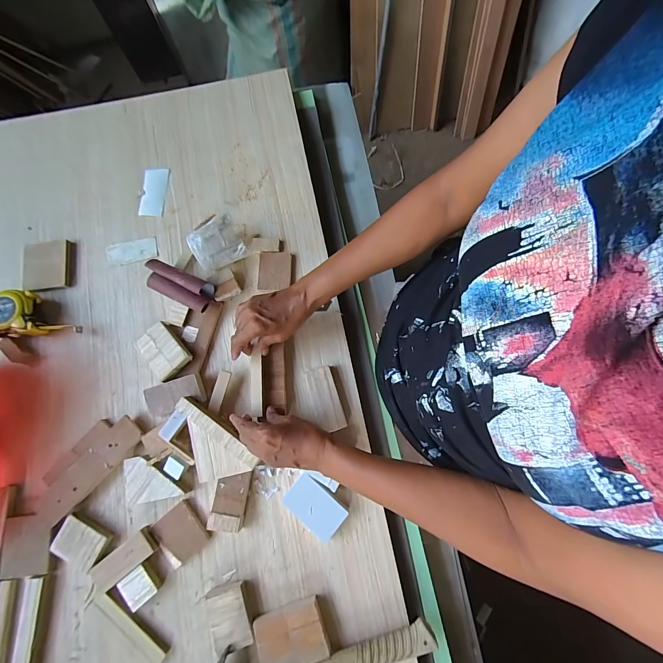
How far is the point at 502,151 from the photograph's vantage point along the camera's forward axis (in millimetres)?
272

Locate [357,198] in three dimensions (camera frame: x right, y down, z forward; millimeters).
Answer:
(49, -250, 614)

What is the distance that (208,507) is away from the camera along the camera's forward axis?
17.79 inches

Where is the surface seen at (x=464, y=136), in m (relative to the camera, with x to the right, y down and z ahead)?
(0.589, -0.862, 1.446)

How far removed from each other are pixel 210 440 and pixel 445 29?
1651mm

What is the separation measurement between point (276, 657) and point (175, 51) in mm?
1885

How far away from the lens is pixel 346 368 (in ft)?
1.620

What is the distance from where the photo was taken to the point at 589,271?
0.550 ft

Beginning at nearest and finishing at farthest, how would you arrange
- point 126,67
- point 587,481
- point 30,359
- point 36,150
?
point 587,481
point 30,359
point 36,150
point 126,67

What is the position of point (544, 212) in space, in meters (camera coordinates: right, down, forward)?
(0.117, -0.065, 0.179)

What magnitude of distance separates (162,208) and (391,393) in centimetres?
48.0

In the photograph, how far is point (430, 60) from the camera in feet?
4.305

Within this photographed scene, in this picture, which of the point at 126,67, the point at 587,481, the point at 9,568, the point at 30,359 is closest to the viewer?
the point at 587,481

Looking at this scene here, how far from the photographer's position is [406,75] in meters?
1.324

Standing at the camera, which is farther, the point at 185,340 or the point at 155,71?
the point at 155,71

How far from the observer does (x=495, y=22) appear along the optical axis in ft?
3.878

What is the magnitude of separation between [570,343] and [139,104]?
0.756 meters

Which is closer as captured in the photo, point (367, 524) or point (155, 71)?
point (367, 524)

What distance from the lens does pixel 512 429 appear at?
187mm

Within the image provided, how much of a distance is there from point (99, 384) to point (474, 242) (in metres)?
0.542

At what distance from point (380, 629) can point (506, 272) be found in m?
0.465

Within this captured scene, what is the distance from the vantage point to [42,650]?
0.410 metres

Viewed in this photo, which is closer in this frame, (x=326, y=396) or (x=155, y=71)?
(x=326, y=396)
